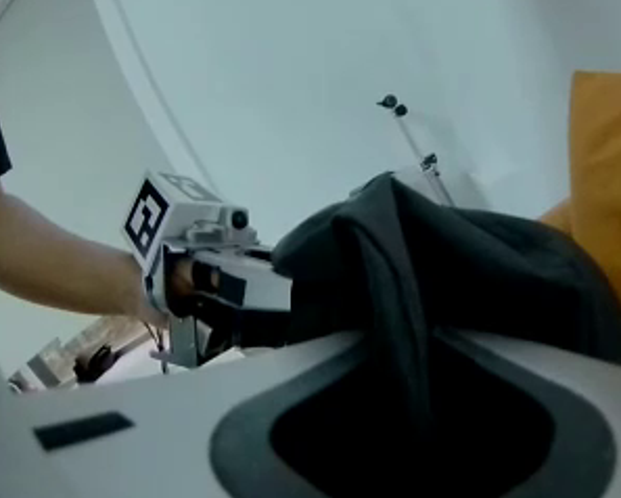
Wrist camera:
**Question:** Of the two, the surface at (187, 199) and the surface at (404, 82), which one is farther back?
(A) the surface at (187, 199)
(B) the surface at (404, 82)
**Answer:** B

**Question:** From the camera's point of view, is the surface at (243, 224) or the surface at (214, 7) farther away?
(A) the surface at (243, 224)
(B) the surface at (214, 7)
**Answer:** B

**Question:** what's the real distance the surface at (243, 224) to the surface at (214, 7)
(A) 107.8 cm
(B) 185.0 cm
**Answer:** A

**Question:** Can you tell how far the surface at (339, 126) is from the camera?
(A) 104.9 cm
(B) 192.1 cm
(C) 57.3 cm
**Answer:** A

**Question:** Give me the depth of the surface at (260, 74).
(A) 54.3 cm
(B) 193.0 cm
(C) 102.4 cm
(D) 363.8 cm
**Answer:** C

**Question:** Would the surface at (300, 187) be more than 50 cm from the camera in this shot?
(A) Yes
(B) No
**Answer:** A

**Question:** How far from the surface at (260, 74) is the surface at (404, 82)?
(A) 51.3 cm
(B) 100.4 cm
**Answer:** A

